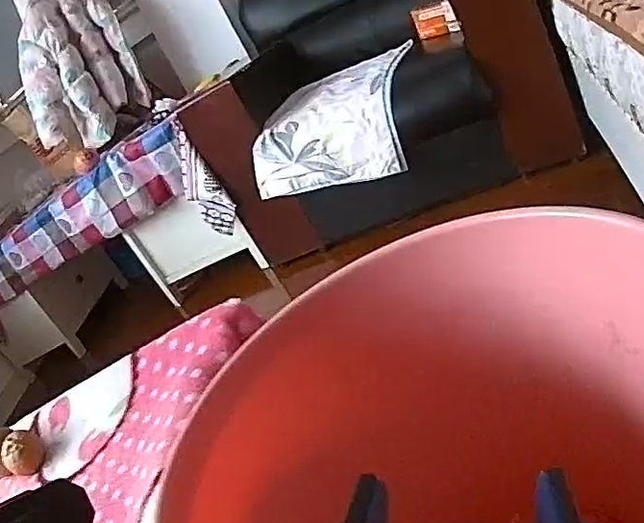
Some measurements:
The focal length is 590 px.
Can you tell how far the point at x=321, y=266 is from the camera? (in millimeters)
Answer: 1616 mm.
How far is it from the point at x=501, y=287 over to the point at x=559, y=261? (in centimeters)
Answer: 3.5 cm.
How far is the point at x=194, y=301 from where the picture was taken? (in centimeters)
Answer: 192.0 cm.
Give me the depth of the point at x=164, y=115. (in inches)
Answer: 66.3 in.
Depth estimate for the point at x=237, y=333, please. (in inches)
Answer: 15.1 in.
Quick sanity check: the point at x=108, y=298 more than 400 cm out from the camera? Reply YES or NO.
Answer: NO.
